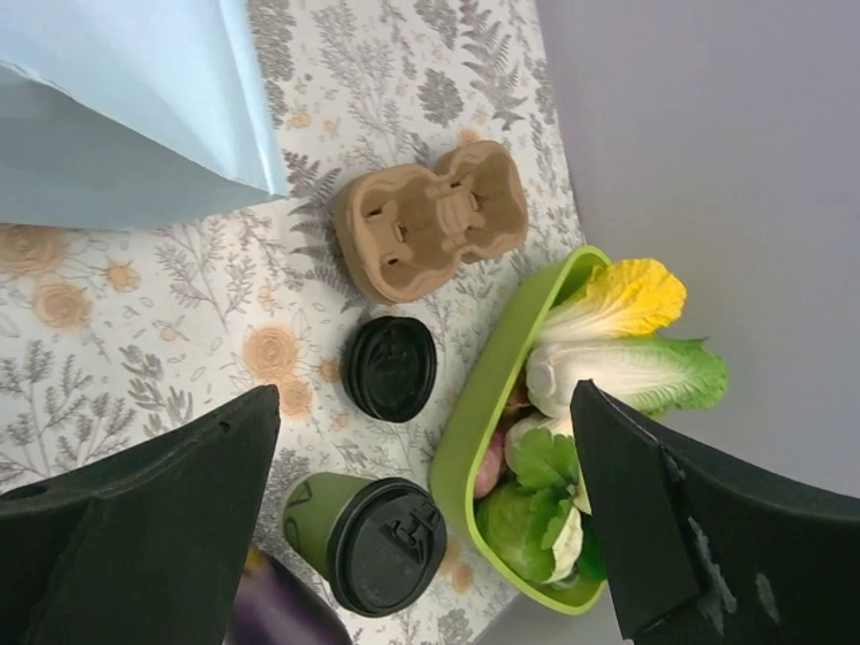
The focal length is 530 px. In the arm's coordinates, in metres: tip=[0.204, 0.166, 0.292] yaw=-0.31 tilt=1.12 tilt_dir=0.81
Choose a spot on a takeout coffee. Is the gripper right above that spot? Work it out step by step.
Takeout coffee: pixel (362, 538)
Spot straight below the gripper: (156, 377)
Offset right in the picture ≈ 0.092 m
Offset up in the picture ≈ -0.100 m
Picture right, in the arm's axes = (cos(yaw), sin(yaw)) = (cos(-0.31), sin(-0.31)) = (0.952, -0.305)
Picture up, in the arm's axes = (-sin(yaw), cos(yaw)) = (0.305, 0.952)
Move = offset right × picture right + offset up × picture up = 0.092 × (0.952, -0.305) + (-0.100) × (0.305, 0.952) = (0.057, -0.123) m
New position = tip + move = (0.204, 0.166) + (0.057, -0.123) = (0.261, 0.043) m
Length of the move = √(0.057² + (-0.123)²) = 0.136 m
Lined up (within 0.02 m)? 0.136 ≥ 0.02, so no
